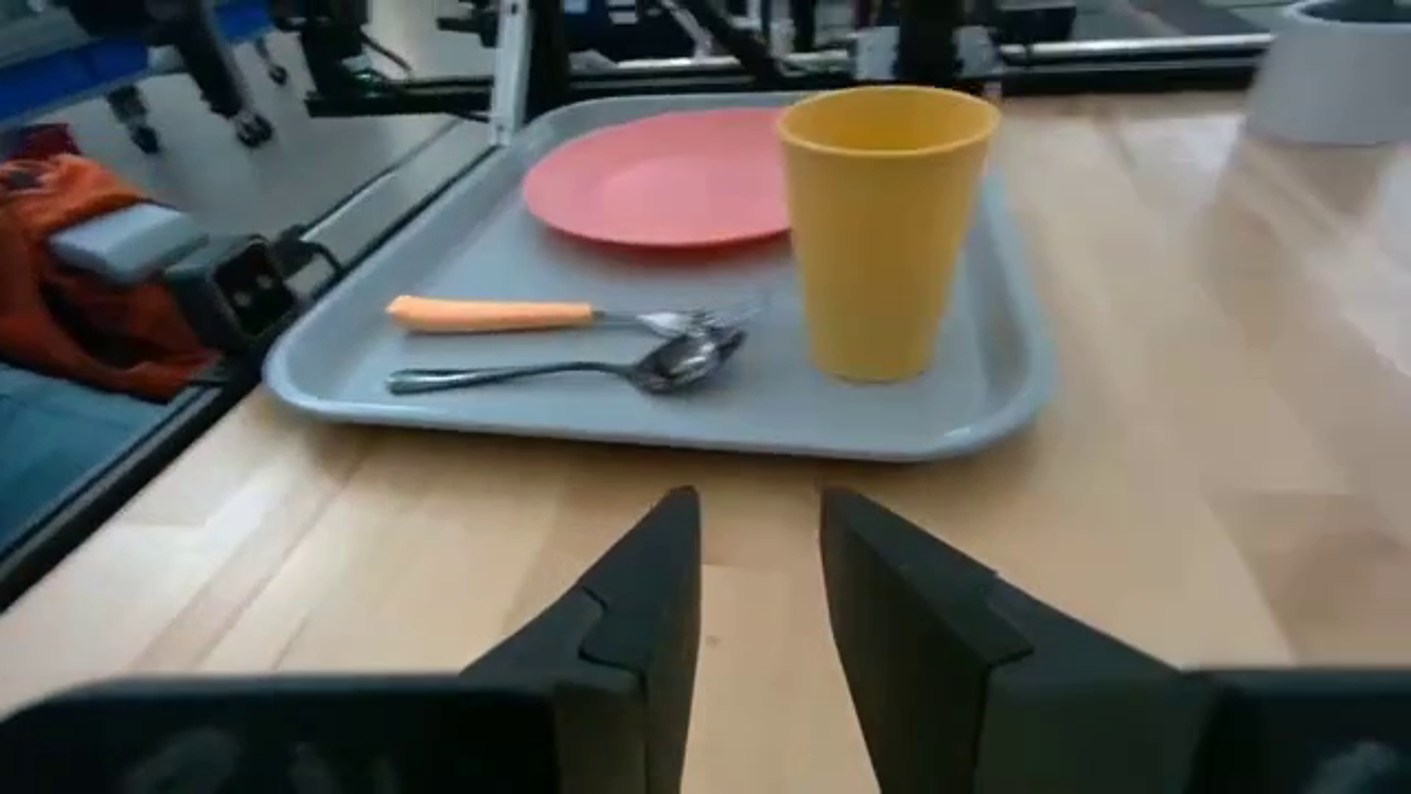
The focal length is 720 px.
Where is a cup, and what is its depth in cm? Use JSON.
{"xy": [854, 166], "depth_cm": 24.8}
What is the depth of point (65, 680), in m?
0.232
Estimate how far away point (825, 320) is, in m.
0.309
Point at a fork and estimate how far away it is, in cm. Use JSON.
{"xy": [428, 316], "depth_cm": 37.0}
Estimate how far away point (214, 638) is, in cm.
24.0
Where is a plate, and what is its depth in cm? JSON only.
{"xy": [669, 179], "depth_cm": 52.0}
